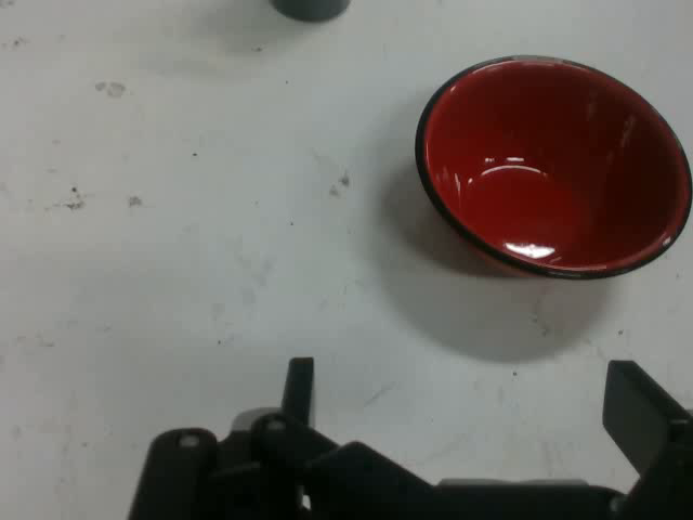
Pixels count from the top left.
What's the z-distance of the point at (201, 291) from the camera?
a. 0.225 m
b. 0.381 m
b. 0.381 m
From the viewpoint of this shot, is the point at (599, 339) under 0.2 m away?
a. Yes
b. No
b. No
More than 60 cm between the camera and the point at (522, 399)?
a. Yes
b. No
b. No
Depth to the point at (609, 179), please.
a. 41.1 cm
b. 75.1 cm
a. 41.1 cm
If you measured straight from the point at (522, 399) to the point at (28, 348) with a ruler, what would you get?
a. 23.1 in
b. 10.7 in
b. 10.7 in
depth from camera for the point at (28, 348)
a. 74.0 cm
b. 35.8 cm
b. 35.8 cm
